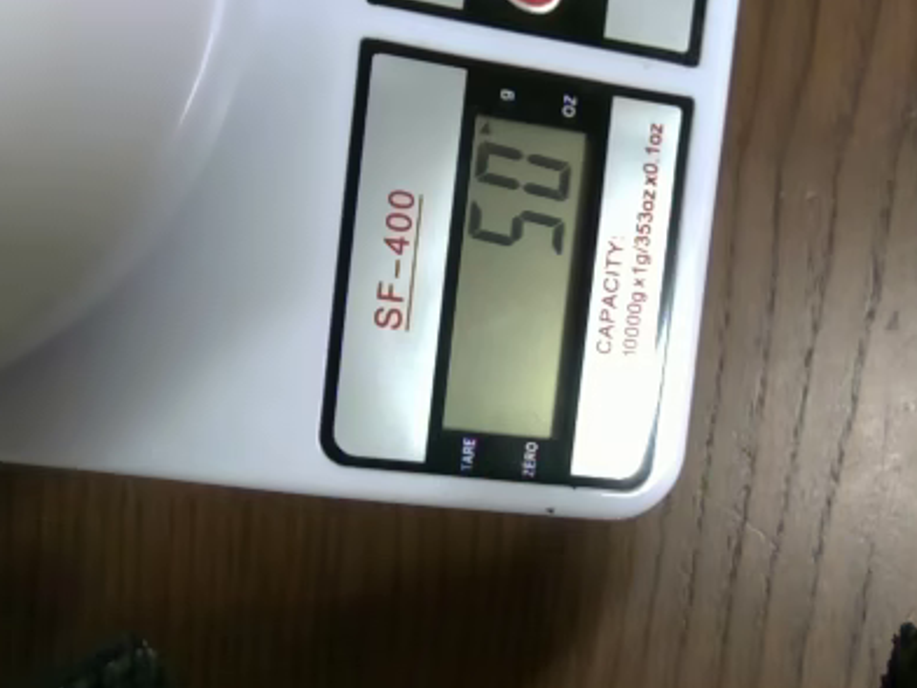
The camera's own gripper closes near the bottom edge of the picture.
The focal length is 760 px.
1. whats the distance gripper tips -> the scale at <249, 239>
Roughly 8 cm
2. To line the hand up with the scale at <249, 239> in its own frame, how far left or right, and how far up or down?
4 cm to the left, 4 cm up
